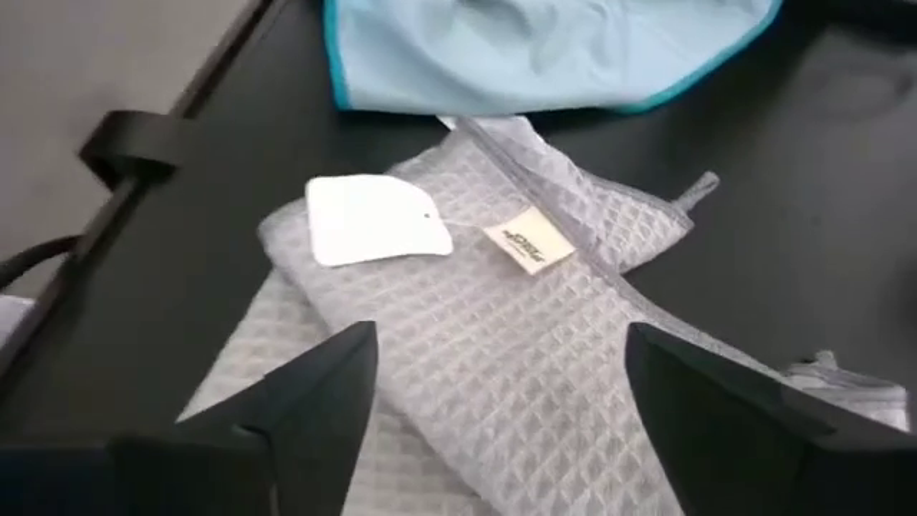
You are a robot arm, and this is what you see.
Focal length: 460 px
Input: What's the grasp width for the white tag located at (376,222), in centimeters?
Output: Probably around 4.7 centimeters.
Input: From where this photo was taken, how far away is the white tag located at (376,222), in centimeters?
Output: Roughly 16.5 centimeters from the viewpoint.
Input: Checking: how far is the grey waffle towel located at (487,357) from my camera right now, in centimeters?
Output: It's 15.0 centimeters away.
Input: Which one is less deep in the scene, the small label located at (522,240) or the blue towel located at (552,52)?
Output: Pretty sure it's the small label.
